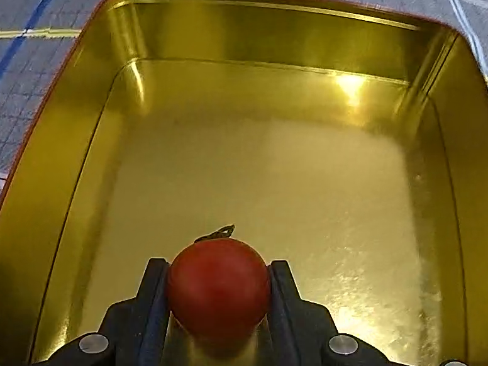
Input: Give me the width of the red tomato at <219, 282>, please.
Output: 0.029 m.
